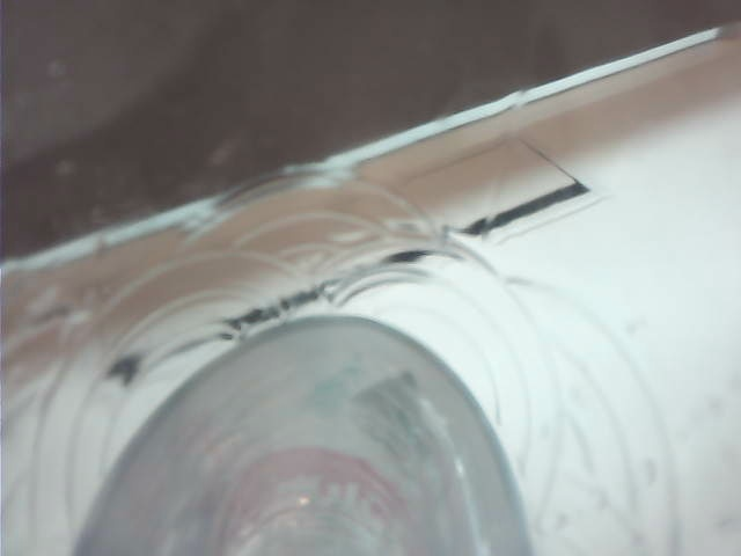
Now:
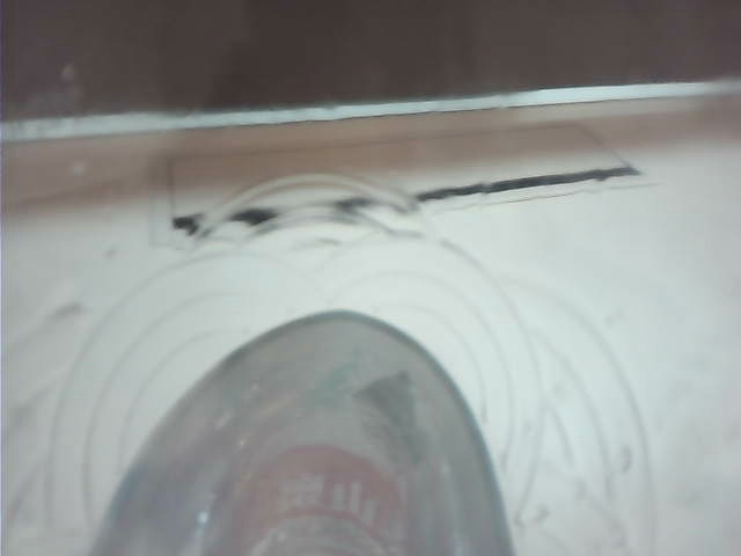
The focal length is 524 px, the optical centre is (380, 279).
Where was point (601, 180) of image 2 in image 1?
[548, 204]
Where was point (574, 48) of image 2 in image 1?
[500, 55]
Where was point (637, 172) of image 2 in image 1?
[587, 188]
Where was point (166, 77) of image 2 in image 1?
[75, 203]
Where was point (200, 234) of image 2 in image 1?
[138, 379]
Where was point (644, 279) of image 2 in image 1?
[598, 333]
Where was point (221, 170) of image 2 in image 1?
[154, 287]
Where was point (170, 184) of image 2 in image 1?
[104, 318]
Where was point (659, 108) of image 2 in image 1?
[606, 88]
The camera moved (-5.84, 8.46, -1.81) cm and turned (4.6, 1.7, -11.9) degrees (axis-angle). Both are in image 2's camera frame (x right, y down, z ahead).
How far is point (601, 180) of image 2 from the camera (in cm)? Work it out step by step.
Match in image 1: (548, 204)
Lens distortion: small
Without the rotation = (548, 204) rotated by (-4.6, -1.7, 11.9) degrees = (538, 281)
Disparity in y = 281 − 180 = 101 px
Pixels from centre = 281 − 279 = 2 px
Depth = (focal length × move down − pixels from centre × move ahead) ÷ disparity = (524 × 8.46 − 2 × (-1.81)) ÷ 101 = (4433.04 − (-3.62)) ÷ 101 = 4436.66 ÷ 101 = 43.9 cm
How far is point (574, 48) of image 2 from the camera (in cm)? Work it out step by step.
Match in image 1: (500, 55)
Lens distortion: small
Without the rotation = (500, 55) rotated by (-4.6, -1.7, 11.9) degrees = (518, 131)
Disparity in y = 131 − 48 = 83 px
Pixels from centre = 131 − 279 = -148 px
Depth = (focal length × move down − pixels from centre × move ahead) ÷ disparity = (524 × 8.46 − (-148) × (-1.81)) ÷ 83 = (4433.04 − 267.88) ÷ 83 = 4165.16 ÷ 83 = 50.2 cm
